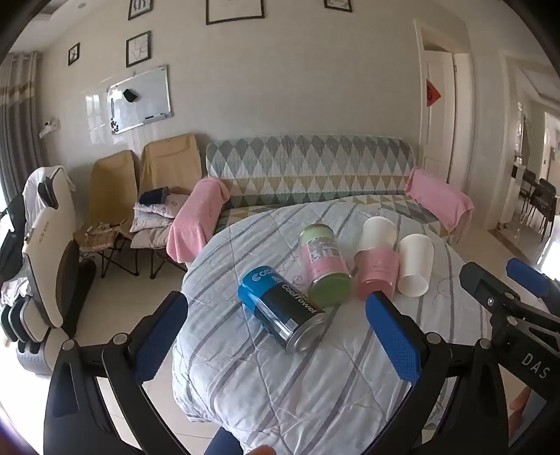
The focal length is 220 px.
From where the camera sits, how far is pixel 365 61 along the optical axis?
1.183 meters

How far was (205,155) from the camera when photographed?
4.681ft

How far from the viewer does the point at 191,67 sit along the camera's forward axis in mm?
1126

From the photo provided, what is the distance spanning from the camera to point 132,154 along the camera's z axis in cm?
137.6

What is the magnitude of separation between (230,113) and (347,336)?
4.985 ft

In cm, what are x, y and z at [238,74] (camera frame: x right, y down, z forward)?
(-26.0, -109.5, 120.3)

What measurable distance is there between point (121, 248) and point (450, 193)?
8.705ft

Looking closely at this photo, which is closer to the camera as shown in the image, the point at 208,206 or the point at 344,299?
the point at 344,299

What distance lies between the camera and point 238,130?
1407 mm

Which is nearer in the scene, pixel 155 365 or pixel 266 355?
pixel 155 365

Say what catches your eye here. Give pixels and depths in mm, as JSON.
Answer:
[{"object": "blue-and-black can", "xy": [284, 308], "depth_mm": 227}, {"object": "green-and-pink can", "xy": [326, 266], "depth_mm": 275}, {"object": "striped quilt", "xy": [315, 385], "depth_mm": 190}, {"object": "white paper cup", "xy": [415, 266], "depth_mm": 269}, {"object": "pink-and-white cup", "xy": [378, 259], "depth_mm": 289}]

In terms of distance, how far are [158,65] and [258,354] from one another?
1810 mm

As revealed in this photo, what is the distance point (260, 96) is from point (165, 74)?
0.759 m

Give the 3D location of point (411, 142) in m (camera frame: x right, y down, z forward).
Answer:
(1.227, -0.792, 1.541)

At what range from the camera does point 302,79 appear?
4.142 ft

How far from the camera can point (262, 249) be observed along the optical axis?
16.41 inches

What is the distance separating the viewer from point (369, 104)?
53.97 inches

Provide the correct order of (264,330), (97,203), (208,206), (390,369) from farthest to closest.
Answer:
(97,203), (208,206), (264,330), (390,369)
